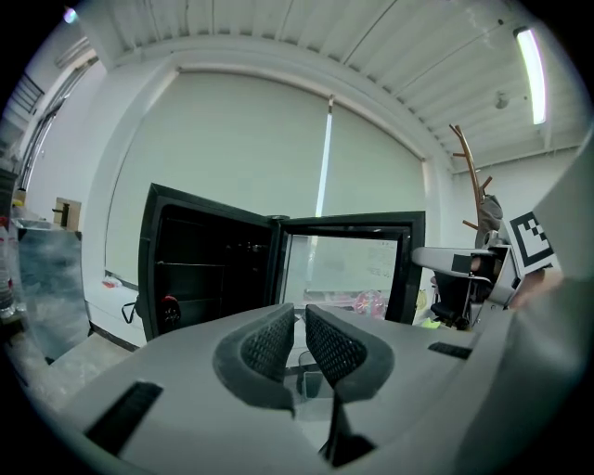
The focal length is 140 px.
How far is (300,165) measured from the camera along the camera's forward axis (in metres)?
1.060

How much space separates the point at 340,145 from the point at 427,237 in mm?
1729

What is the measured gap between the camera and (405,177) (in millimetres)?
1498

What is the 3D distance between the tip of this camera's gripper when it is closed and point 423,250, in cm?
15.6

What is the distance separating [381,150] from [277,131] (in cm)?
122.4

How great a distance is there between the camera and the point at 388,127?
1.375 metres

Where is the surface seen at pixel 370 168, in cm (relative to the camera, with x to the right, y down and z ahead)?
(74.9, -68.3, 129.4)

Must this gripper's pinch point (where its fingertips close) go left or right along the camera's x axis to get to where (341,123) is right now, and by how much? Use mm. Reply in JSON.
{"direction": "right", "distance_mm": 429}

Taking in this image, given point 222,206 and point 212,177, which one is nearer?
point 222,206

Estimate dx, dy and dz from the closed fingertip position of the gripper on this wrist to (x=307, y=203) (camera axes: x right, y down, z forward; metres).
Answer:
(0.060, -0.288, 0.963)

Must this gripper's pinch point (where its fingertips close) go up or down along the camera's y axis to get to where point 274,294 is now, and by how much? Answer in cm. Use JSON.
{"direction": "down", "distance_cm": 14.3}

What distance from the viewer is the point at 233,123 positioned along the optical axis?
0.897 metres

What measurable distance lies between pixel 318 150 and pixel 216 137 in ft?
2.765

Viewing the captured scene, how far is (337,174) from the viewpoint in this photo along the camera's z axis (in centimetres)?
116.2

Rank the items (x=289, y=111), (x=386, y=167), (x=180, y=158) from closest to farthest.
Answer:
(x=180, y=158), (x=289, y=111), (x=386, y=167)

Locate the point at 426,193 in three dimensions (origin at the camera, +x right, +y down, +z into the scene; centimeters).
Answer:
(194.9, -61.7, 166.3)

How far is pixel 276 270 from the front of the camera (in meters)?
0.429

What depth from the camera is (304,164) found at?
1.072 meters

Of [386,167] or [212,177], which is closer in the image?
[212,177]

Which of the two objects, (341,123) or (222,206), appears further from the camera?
(341,123)

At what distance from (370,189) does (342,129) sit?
688 mm

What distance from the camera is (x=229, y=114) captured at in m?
0.883

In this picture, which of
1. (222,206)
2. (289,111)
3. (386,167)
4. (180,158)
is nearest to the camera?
(222,206)

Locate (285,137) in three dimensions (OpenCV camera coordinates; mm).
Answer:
(-112, -795, 1026)

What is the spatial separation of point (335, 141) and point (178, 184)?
1.366 meters

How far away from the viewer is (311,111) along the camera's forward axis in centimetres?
110.6

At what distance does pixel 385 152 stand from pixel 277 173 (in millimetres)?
1371
